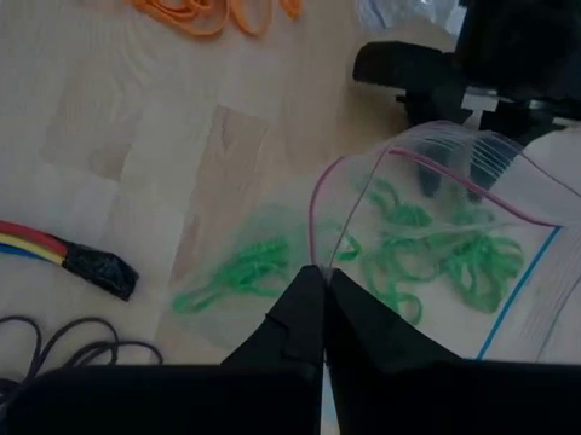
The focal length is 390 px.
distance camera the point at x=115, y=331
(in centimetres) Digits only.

21.7

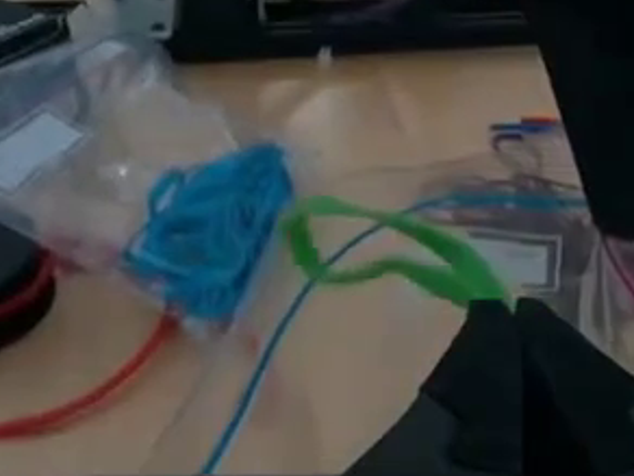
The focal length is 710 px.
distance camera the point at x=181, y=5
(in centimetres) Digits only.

51.0

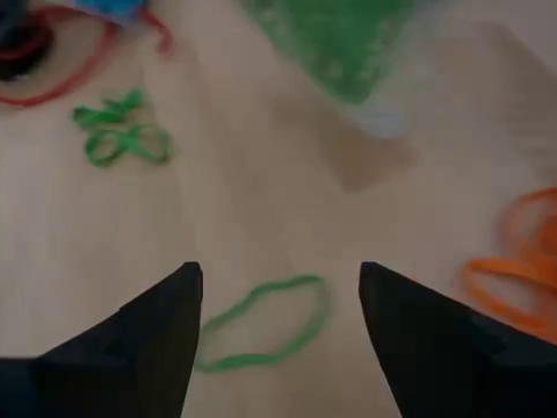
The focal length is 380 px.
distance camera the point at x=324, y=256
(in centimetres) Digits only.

19.1

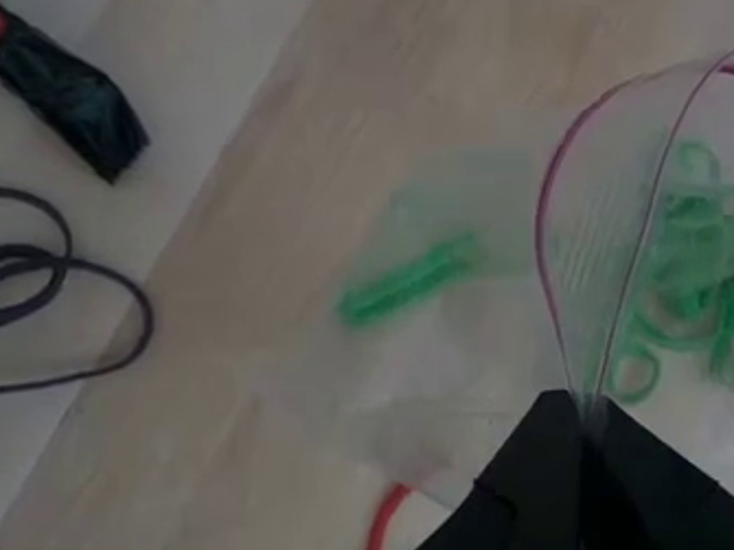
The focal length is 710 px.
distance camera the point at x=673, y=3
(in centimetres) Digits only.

26.0

